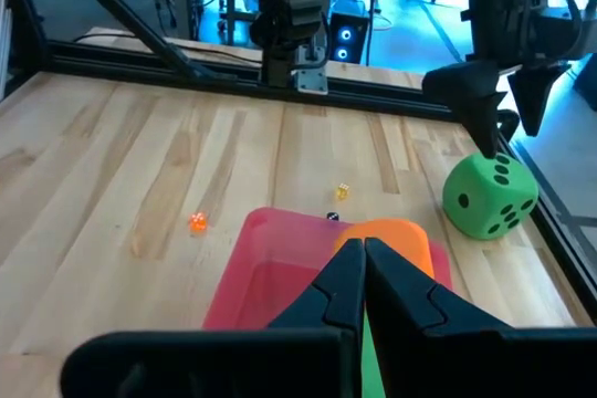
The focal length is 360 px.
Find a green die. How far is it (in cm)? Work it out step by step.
Location: (491, 184)
Endpoints: (456, 226), (519, 162)
Span in pixels = √((519 - 456)² + (226 - 162)²) = 90 px
Actual span ≈ 10.6 cm
Depth = focal length × actual span / span in pixels = 360 × 10.6 / 90 = 42.4 cm
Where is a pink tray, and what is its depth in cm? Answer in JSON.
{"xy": [283, 252], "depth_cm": 36.8}
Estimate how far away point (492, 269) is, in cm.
41.1
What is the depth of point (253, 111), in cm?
56.5
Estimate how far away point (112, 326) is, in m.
0.296
